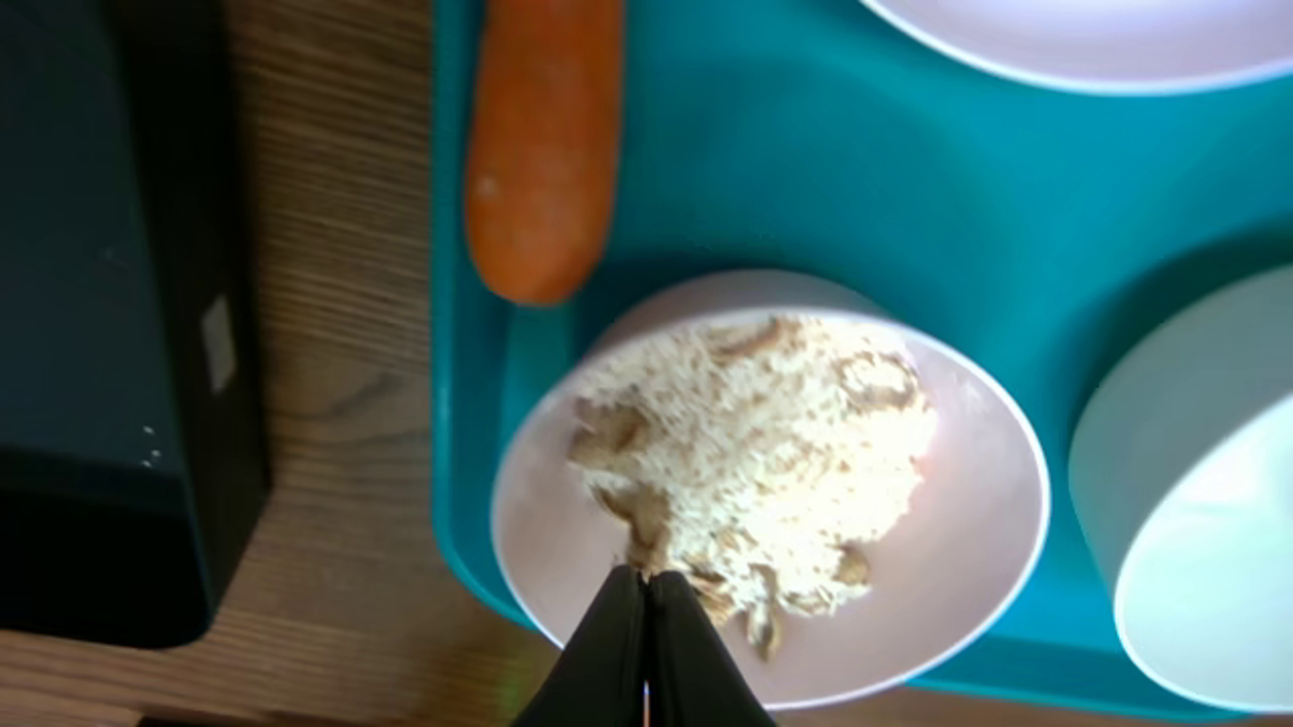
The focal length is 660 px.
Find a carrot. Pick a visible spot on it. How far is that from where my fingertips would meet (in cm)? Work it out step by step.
Where the fingertips would meet: pixel (642, 597), depth ≈ 9.5 cm
Carrot: pixel (550, 63), depth ≈ 11.5 cm
Forward = object depth - fingertip depth = 11.5 - 9.5 = 2.0 cm
Right of the fingertips ≈ -1.6 cm
Down from the fingertips ≈ -8.7 cm
Distance = √(forward² + right² + down²) = √(2.0² + (-1.6)² + (-8.7)²) = 9.1 cm
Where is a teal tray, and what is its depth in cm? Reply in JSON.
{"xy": [1035, 213], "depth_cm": 15.1}
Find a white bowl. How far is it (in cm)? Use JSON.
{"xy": [954, 562], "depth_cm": 16.4}
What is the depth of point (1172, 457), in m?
0.14
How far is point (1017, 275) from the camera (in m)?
0.16
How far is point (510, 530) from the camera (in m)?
0.15
